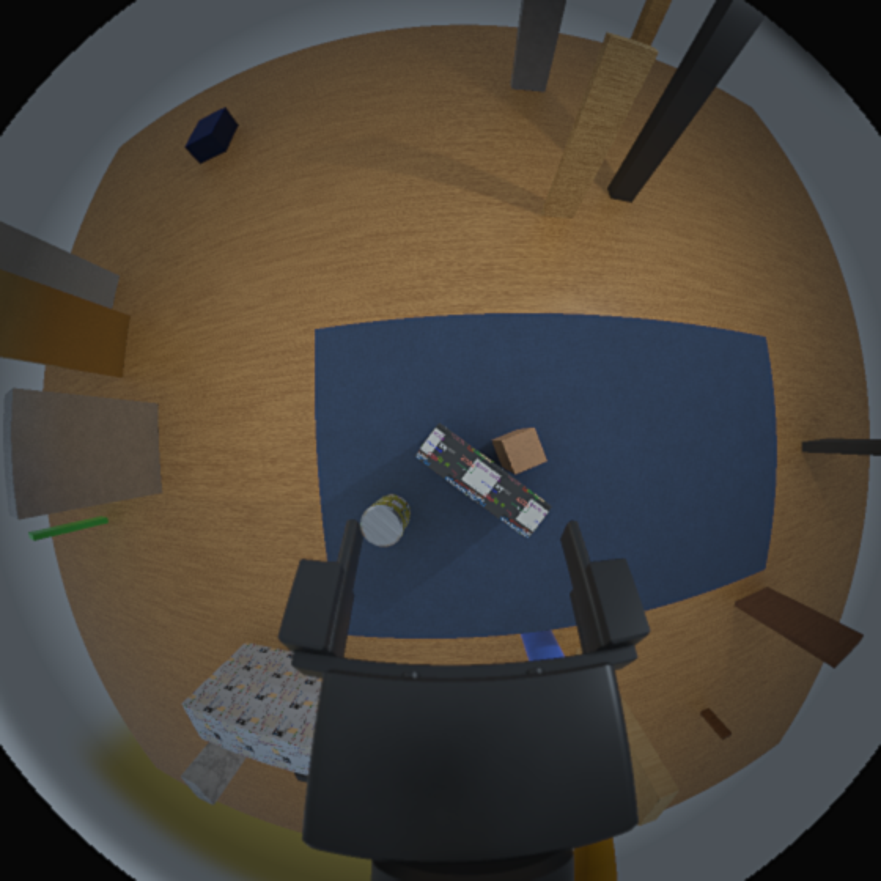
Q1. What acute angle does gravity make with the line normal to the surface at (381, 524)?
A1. 0 deg

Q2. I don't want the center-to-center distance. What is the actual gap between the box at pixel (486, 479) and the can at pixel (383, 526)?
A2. 9.9 cm

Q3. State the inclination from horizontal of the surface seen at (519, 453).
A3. 0 deg

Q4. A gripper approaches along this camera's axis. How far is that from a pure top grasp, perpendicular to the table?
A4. 3 deg

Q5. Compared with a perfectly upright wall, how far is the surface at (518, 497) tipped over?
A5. 90 deg

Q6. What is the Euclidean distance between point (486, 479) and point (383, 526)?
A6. 19.5 cm

